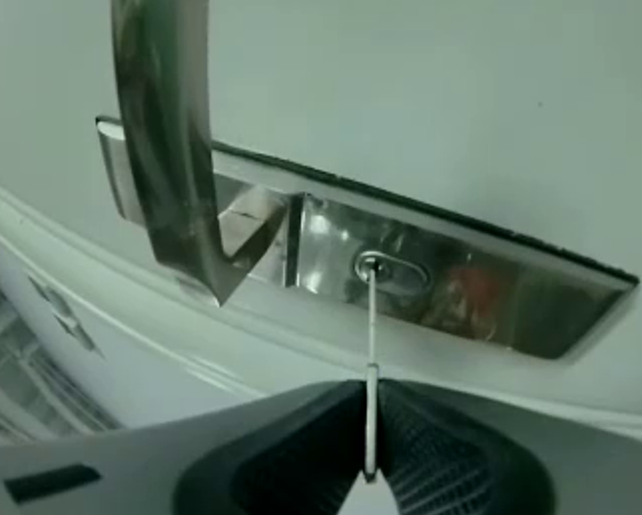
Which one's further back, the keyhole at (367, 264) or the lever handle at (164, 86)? the keyhole
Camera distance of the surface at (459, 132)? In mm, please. ~102 millimetres
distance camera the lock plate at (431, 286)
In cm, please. ~14.2 centimetres
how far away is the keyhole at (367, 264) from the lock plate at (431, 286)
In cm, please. ~3.4 centimetres
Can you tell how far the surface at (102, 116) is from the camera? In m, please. ~0.163 metres
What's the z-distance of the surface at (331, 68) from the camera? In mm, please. ~105 millimetres
